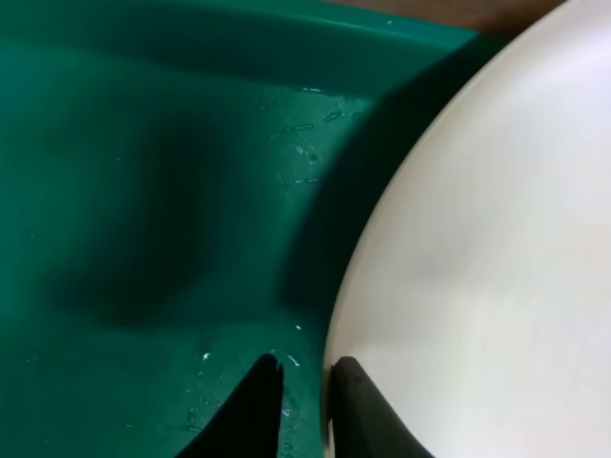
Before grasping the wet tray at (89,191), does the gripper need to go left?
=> Yes
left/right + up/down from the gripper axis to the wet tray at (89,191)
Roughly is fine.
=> Left 5 cm, up 4 cm
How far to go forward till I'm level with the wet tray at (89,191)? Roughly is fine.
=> 2 cm
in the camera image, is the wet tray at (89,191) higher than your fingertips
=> Yes
